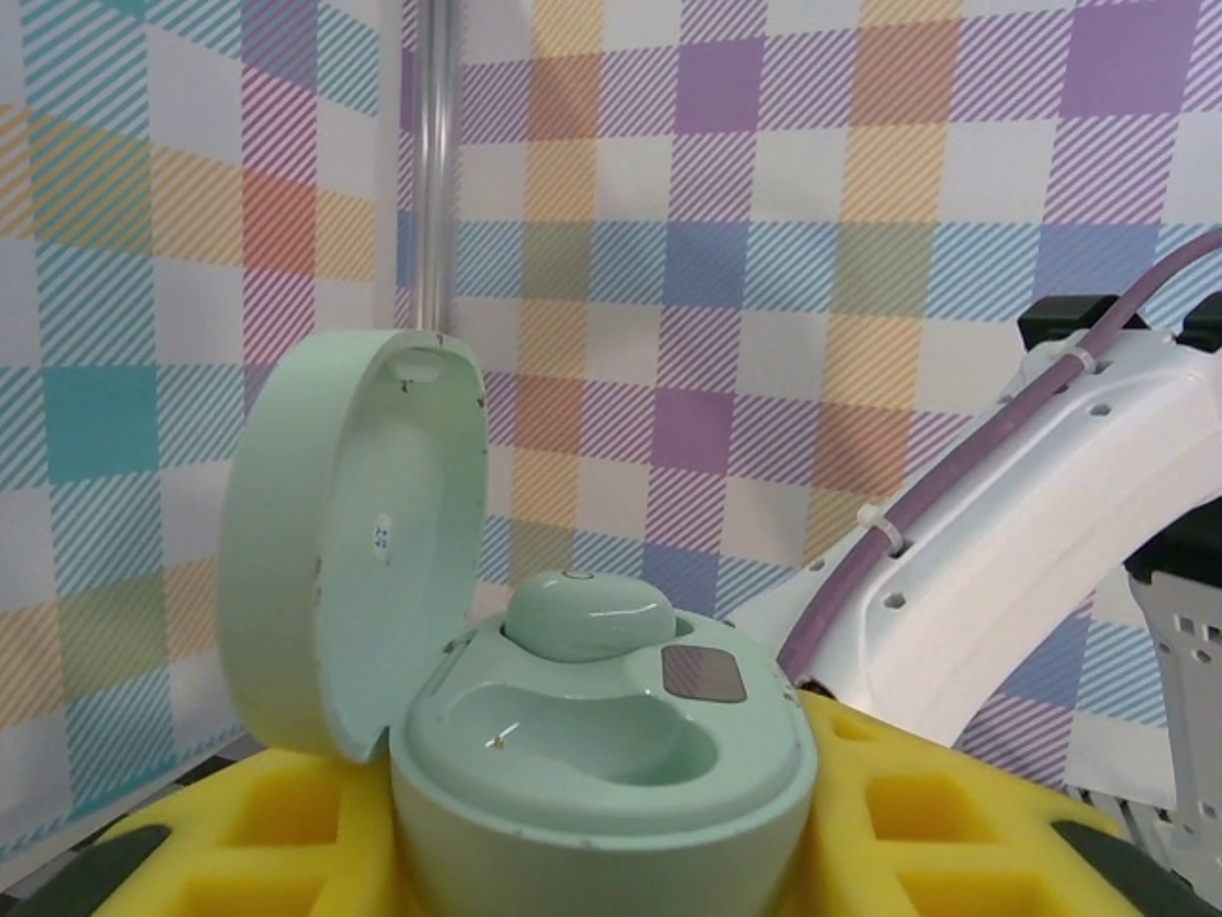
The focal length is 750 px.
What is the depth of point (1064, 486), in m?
0.215
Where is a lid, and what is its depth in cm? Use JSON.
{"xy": [312, 591], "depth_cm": 5.7}
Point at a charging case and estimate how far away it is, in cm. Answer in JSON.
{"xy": [384, 430], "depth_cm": 8.2}
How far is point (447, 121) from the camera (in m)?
0.869
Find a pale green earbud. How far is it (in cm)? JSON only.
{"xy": [566, 616], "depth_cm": 8.3}
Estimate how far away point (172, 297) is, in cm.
62.7
